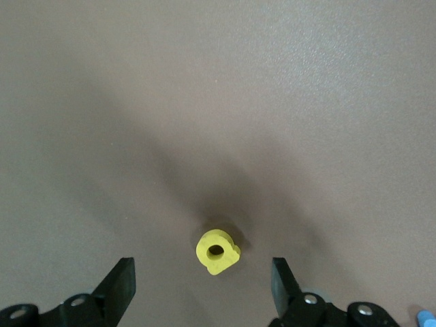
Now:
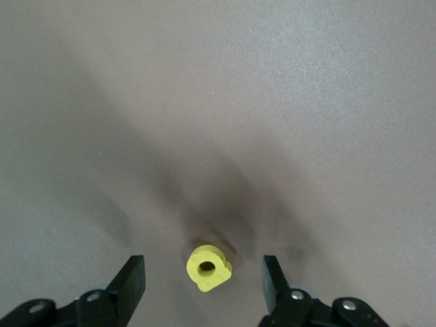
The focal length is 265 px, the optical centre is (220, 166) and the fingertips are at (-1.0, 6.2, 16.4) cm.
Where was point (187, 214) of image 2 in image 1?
[195, 200]
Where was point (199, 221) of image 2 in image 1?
[207, 208]
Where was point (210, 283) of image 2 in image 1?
[219, 266]
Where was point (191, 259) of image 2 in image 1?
[200, 243]
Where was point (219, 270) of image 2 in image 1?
[227, 253]
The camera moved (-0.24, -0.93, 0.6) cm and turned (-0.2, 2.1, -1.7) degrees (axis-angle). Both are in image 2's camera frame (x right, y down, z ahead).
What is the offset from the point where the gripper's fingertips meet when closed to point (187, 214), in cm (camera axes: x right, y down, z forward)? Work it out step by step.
Match in image 1: (195, 200)
Lens distortion: small
Corrected for the turn = (195, 200) rotated by (0.2, -2.1, 1.7) degrees = (184, 198)
Shift in y = 198 − 214 = -16 px
Pixels from centre = 198 − 166 = 32 px
Depth = (focal length × move down − pixels from centre × move ahead) ÷ shift = (265 × (-0.93) − 32 × 0.6) ÷ (-16) = (-246.45 − 19.2) ÷ (-16) = -265.65 ÷ (-16) = 16.6 cm
Right of the camera = (x − centre x) × depth ÷ focal length = (187 − 220) × 16.6 ÷ 265 = -2.1 cm
Down from the camera = (y − centre y) × depth ÷ focal length = (214 − 166) × 16.6 ÷ 265 = 3.0 cm
Offset = (right, down, depth) − fingertips = (-2.1, 3.0, 16.6) − (-1.0, 6.2, 16.4) = (-1.1, -3.2, 0.2) cm
Would closing now pinch that exact spot? no
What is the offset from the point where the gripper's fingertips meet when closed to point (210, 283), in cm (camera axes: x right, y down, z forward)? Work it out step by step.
Match in image 1: (219, 266)
Lens distortion: small
Corrected for the turn = (219, 266) rotated by (0.2, -2.1, 1.7) degrees = (206, 265)
Shift in y = 265 − 283 = -18 px
Pixels from centre = 265 − 166 = 99 px
Depth = (focal length × move down − pixels from centre × move ahead) ÷ shift = (265 × (-0.93) − 99 × 0.6) ÷ (-18) = (-246.45 − 59.4) ÷ (-18) = -305.85 ÷ (-18) = 17.0 cm
Right of the camera = (x − centre x) × depth ÷ focal length = (210 − 220) × 17.0 ÷ 265 = -0.6 cm
Down from the camera = (y − centre y) × depth ÷ focal length = (283 − 166) × 17.0 ÷ 265 = 7.5 cm
Offset = (right, down, depth) − fingertips = (-0.6, 7.5, 17.0) − (-1.0, 6.2, 16.4) = (0.4, 1.3, 0.6) cm
Would closing now pinch that exact spot? maybe
